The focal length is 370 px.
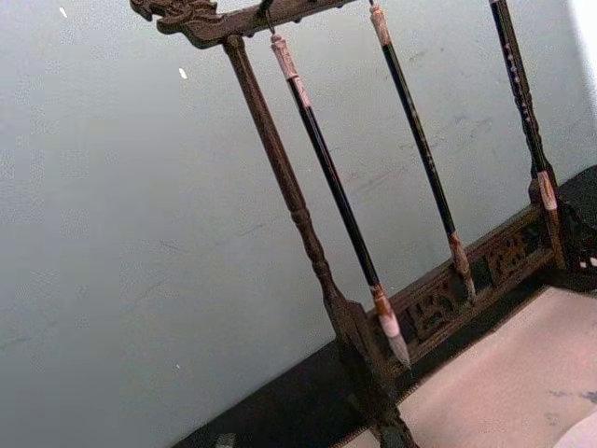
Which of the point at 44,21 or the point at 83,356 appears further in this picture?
the point at 83,356

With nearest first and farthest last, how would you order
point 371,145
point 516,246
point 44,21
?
point 44,21, point 516,246, point 371,145

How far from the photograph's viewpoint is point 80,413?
0.387 meters

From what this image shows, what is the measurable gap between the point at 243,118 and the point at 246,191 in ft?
0.260

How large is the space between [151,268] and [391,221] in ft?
0.967

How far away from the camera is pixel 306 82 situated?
408 mm

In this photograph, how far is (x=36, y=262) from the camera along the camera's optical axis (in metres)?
0.350

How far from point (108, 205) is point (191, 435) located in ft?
0.929

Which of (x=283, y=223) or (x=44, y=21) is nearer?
(x=44, y=21)

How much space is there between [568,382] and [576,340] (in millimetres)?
51

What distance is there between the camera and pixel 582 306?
38.5 centimetres

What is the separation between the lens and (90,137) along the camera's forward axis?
1.139 feet

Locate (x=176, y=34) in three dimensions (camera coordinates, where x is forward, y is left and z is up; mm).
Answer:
(358, 121, 181)

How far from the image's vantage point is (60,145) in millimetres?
340

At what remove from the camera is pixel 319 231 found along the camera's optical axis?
446 mm

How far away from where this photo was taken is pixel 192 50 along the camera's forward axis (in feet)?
1.197

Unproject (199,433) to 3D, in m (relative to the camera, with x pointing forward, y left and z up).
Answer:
(0.423, 0.117, -0.250)

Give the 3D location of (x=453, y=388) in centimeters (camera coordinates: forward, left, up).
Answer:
(36.0, -15.2, -16.8)

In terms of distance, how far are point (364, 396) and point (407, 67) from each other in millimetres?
370

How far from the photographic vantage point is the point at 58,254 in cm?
35.5

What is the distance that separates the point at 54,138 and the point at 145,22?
0.453 feet

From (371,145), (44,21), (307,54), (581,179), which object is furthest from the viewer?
(581,179)

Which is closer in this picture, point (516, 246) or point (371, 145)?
point (516, 246)
